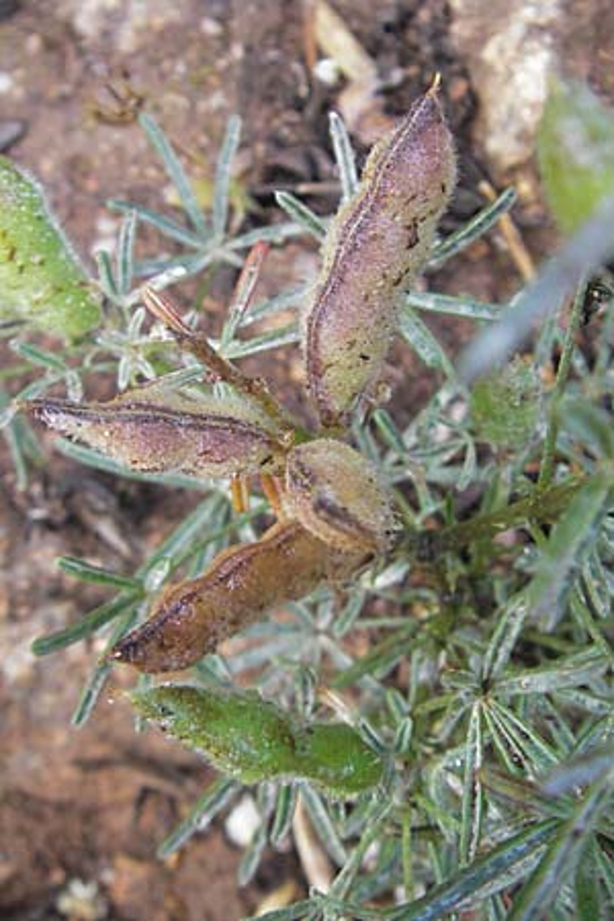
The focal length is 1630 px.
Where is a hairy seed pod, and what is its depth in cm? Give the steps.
Position in the image: (377, 258)
Opposite edges: (320, 418), (434, 91)
Size in the image = sqrt((434 - 320)^2 + (418 - 91)^2) = 346 px
Actual size ≈ 4.7 cm
Distance from the camera = focal length * actual size / size in the image = 1630 * 4.7 / 346 = 22.1 cm
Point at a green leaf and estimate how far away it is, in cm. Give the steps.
Position in the image: (84, 625)
Opposite edges: (33, 651), (138, 596)
Size in the image = sqrt((138 - 33)^2 + (651 - 596)^2) = 119 px
Actual size ≈ 1.8 cm
Distance from the camera = focal length * actual size / size in the image = 1630 * 1.8 / 119 = 24.7 cm
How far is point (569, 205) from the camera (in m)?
0.15
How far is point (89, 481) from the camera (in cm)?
33.5
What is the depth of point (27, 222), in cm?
24.2
